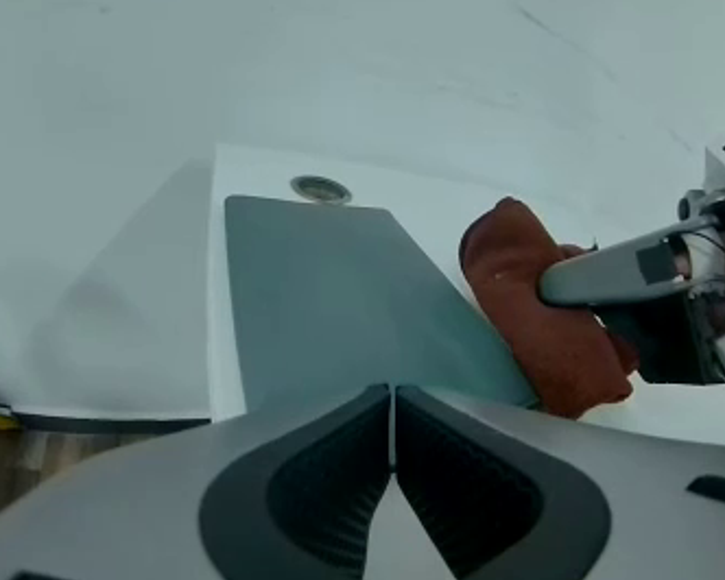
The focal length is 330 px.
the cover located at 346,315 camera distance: 19.9 cm.
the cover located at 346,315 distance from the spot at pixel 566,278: 13.3 cm.
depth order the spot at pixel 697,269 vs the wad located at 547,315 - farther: The wad located at 547,315.
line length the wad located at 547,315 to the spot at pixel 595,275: 3.8 cm.
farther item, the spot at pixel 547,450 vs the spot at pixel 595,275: The spot at pixel 595,275.
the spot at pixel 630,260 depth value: 14.5 cm.
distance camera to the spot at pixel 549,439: 7.2 cm.
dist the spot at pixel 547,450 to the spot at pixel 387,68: 47.7 cm.
